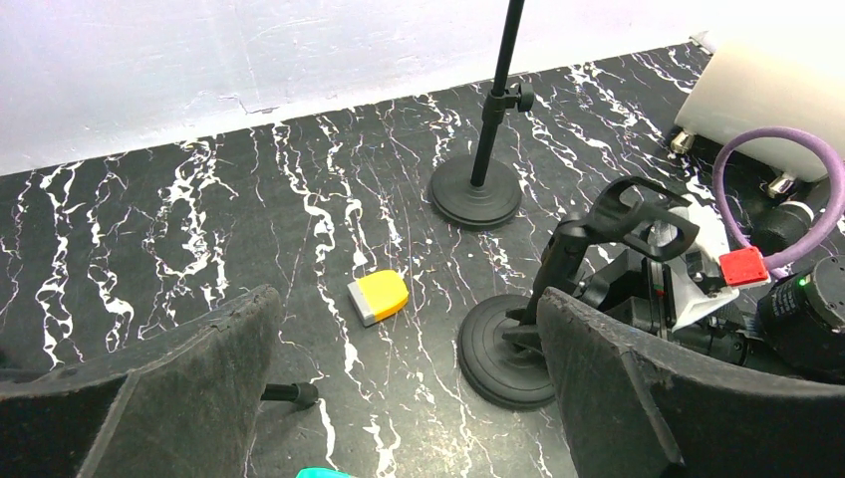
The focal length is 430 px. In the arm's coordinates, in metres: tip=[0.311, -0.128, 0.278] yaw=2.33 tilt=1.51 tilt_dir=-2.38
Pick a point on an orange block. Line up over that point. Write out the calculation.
Orange block: at (380, 297)
Going straight down, the gripper lands at: (395, 448)
Error right in the image ≈ -0.019 m
Error up in the image ≈ 0.132 m
Image right, in the arm's axes = (cos(yaw), sin(yaw)) = (cos(2.33), sin(2.33)) = (-0.688, 0.725)
Image up, in the arm's axes = (-sin(yaw), cos(yaw)) = (-0.725, -0.688)
Move = error right * image right + error up * image up = -0.019 * (-0.688, 0.725) + 0.132 * (-0.725, -0.688) = (-0.083, -0.105) m
Target = tip + move = (0.311, -0.128) + (-0.083, -0.105) = (0.228, -0.233) m
Length of the move = sqrt((-0.083)^2 + (-0.105)^2) = 0.134 m
Lined up before the move (within 0.02 m)? 0.134 >= 0.02, so no
